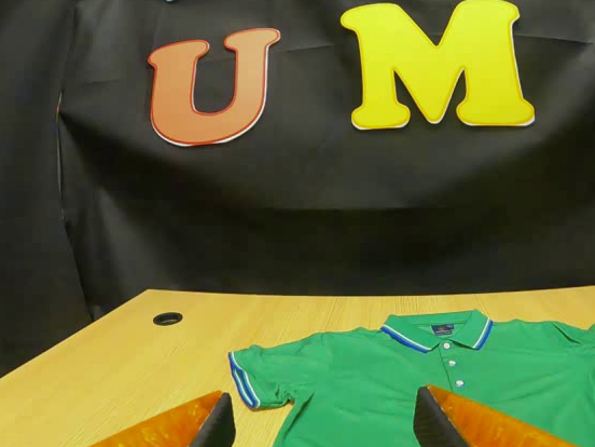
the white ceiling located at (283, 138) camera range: can't see any white ceiling
pixel of the light wooden table: (111, 375)
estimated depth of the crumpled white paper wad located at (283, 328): not visible
the point at (554, 71) depth: 43 cm
